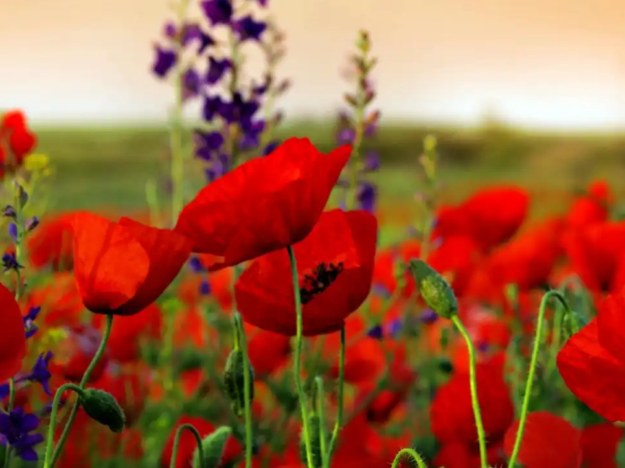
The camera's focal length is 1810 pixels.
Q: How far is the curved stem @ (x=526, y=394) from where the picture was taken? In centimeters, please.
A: 55.0
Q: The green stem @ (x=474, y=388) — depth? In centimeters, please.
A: 57.5
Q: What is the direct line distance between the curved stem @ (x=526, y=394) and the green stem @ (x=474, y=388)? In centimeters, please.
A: 3.0
